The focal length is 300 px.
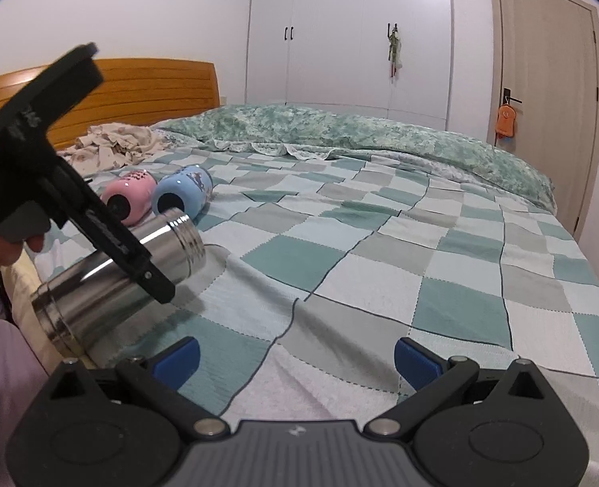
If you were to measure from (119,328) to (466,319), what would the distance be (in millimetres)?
315

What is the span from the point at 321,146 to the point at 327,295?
0.887m

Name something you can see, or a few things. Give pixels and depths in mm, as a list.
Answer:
- wooden headboard [138, 91]: 1484 mm
- steel cup [97, 276]: 168 mm

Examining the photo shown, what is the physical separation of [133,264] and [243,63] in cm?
279.3

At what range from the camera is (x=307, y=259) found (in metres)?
0.353

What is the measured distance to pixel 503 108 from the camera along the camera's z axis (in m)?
1.515

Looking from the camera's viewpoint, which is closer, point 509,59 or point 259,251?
point 259,251

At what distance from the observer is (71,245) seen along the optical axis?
35.9 centimetres

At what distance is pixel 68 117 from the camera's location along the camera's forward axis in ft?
3.670

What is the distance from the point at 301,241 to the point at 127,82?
5.743 ft

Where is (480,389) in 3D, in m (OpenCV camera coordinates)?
(0.057, 0.045, 0.073)

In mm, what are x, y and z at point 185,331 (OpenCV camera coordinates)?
(-95, 71, 226)

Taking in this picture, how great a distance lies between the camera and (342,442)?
49 mm

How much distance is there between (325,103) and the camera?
7.198ft

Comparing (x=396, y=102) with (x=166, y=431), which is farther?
(x=396, y=102)

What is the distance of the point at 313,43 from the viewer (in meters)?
2.037

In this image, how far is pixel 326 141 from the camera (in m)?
1.059

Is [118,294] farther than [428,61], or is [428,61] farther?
[428,61]
